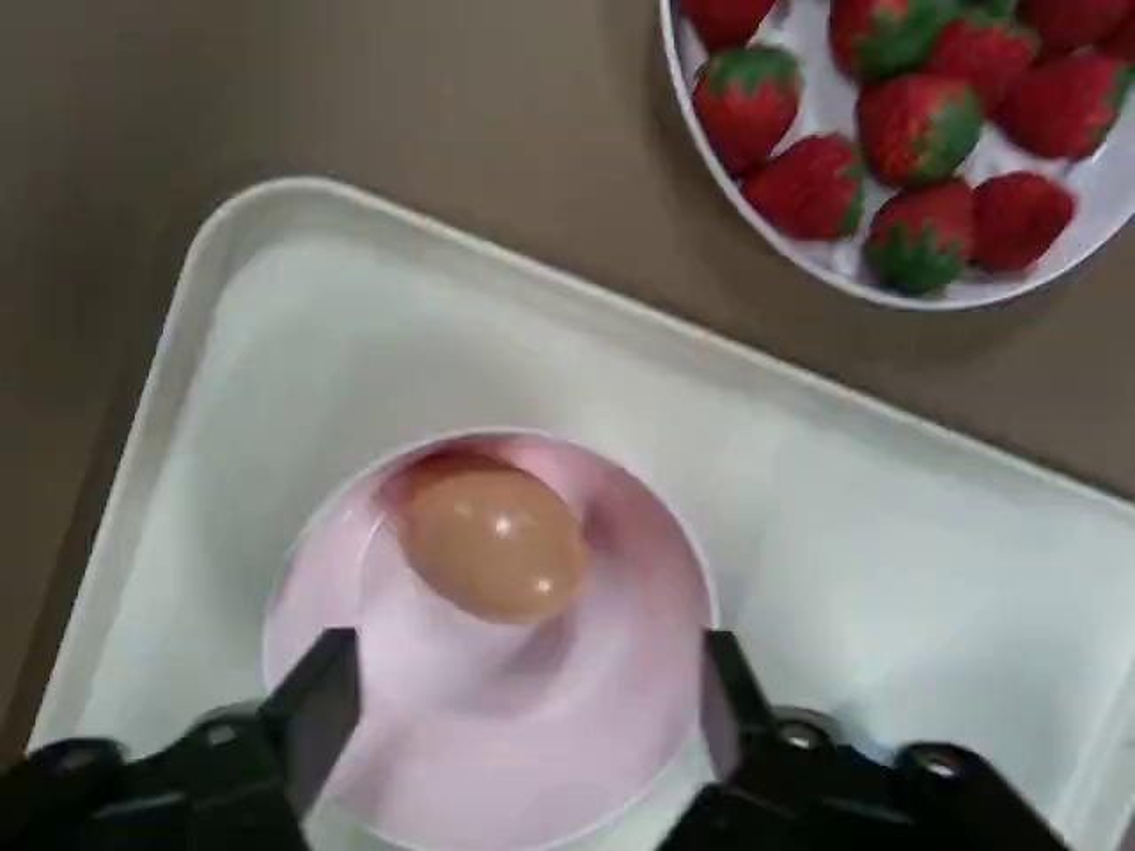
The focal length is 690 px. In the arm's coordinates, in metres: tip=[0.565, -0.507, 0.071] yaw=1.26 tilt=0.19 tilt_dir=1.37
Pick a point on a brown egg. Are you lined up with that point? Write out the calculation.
Brown egg: at (490, 536)
Spot straight below the gripper: (525, 629)
Offset right in the picture: about -0.009 m
Offset up in the picture: about 0.024 m
Picture right, in the arm's axes = (cos(yaw), sin(yaw)) = (cos(1.26), sin(1.26)) = (0.306, 0.952)
Picture up, in the arm's axes = (-sin(yaw), cos(yaw)) = (-0.952, 0.306)
Move = offset right * picture right + offset up * picture up = -0.009 * (0.306, 0.952) + 0.024 * (-0.952, 0.306) = (-0.026, -0.001) m
Target = tip + move = (0.565, -0.507) + (-0.026, -0.001) = (0.539, -0.508) m
Length of the move = sqrt((-0.026)^2 + (-0.001)^2) = 0.026 m
Lined up (within 0.02 m)? 0.026 >= 0.02, so no
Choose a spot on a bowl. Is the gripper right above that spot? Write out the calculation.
Bowl: at (506, 736)
Spot straight below the gripper: (525, 629)
Offset right in the picture: about -0.004 m
Offset up in the picture: about -0.047 m
Picture right, in the arm's axes = (cos(yaw), sin(yaw)) = (cos(1.26), sin(1.26)) = (0.306, 0.952)
Picture up, in the arm's axes = (-sin(yaw), cos(yaw)) = (-0.952, 0.306)
Move = offset right * picture right + offset up * picture up = -0.004 * (0.306, 0.952) + (-0.047) * (-0.952, 0.306) = (0.044, -0.018) m
Target = tip + move = (0.565, -0.507) + (0.044, -0.018) = (0.609, -0.525) m
Length of the move = sqrt(0.044^2 + (-0.018)^2) = 0.048 m
Lined up (within 0.02 m)? 0.048 >= 0.02, so no
